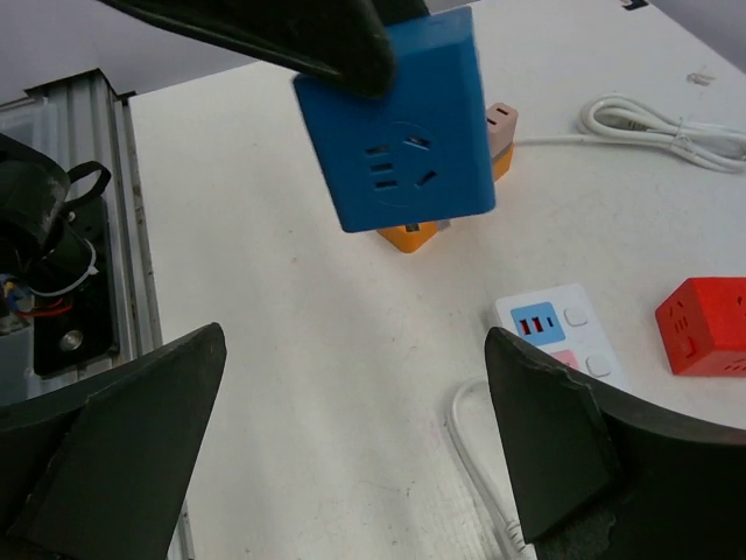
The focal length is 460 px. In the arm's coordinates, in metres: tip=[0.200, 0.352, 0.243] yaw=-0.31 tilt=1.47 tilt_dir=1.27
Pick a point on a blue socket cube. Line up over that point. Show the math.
Blue socket cube: at (396, 118)
Where the gripper would land: (383, 475)
Error right in the picture ≈ 0.016 m
Error up in the picture ≈ 0.055 m
Picture right, in the arm's axes = (cos(yaw), sin(yaw)) = (cos(-0.31), sin(-0.31)) = (0.952, -0.305)
Picture up, in the arm's axes = (-sin(yaw), cos(yaw)) = (0.305, 0.952)
Move = error right × picture right + error up × picture up = 0.016 × (0.952, -0.305) + 0.055 × (0.305, 0.952) = (0.032, 0.047) m
Goal = tip + move = (0.200, 0.352) + (0.032, 0.047) = (0.232, 0.399) m
Length of the move = √(0.032² + 0.047²) = 0.057 m
Lined up already (within 0.02 m)? 0.057 ≥ 0.02, so no
